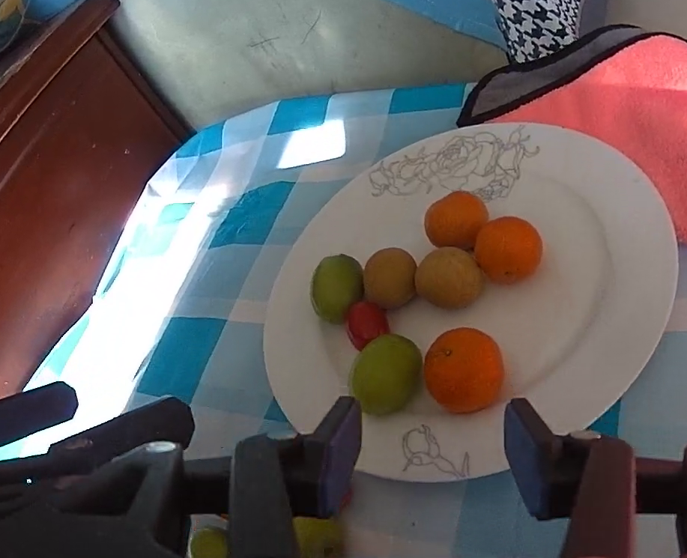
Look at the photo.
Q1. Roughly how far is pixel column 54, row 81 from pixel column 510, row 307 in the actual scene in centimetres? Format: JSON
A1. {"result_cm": 39.8}

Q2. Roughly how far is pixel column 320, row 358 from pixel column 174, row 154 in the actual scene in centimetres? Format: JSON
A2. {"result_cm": 31.2}

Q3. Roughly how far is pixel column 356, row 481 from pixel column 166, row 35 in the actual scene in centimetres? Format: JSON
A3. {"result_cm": 40.0}

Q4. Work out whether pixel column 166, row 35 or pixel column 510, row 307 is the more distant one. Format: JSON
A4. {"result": "pixel column 166, row 35"}

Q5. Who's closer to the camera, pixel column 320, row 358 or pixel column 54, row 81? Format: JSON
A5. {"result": "pixel column 320, row 358"}

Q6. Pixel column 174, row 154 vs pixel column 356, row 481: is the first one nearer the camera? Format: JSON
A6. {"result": false}

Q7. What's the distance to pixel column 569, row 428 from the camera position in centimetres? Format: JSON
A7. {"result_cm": 18.4}

